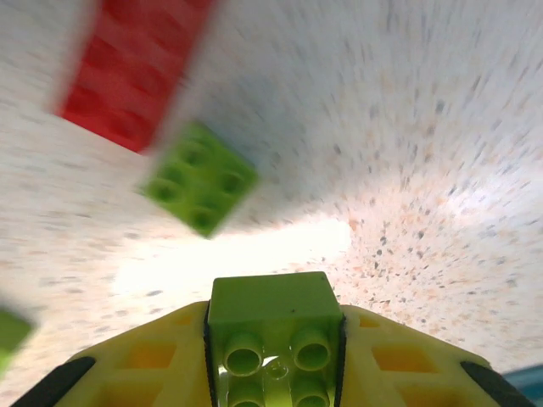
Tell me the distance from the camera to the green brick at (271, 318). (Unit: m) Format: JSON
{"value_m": 0.077}
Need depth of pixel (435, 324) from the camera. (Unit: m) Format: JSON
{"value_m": 0.170}
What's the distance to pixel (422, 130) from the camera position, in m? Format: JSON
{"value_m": 0.140}
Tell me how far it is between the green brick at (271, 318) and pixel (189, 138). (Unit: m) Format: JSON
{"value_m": 0.067}
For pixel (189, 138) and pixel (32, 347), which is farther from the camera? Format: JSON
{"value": "pixel (32, 347)"}
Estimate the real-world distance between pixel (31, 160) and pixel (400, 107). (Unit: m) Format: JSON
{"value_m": 0.150}
